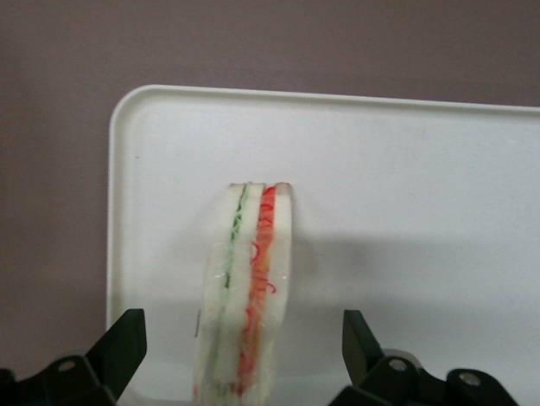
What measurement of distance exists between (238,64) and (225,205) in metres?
0.11

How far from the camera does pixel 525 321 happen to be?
259mm

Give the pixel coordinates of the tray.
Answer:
(408, 186)

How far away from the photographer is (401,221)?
0.26 meters

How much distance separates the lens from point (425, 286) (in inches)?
10.21

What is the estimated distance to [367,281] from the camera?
0.854 feet

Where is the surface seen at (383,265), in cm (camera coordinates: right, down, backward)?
(8.8, 4.8, -25.9)

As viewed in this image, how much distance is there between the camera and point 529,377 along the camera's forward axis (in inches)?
10.31

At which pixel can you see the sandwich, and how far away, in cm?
(249, 290), 18.4 cm

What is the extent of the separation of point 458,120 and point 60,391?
0.28 meters

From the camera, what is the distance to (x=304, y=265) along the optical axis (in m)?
0.26

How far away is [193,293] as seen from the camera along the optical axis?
0.868ft

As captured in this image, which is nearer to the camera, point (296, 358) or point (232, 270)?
point (232, 270)

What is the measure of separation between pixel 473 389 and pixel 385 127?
19.7cm

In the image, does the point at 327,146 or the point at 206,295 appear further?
the point at 327,146

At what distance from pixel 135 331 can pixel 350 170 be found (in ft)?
0.60

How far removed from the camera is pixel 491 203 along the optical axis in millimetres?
253

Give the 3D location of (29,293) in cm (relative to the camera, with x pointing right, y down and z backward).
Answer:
(-19.5, 7.3, -27.0)

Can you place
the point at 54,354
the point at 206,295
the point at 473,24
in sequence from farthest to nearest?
the point at 54,354
the point at 473,24
the point at 206,295
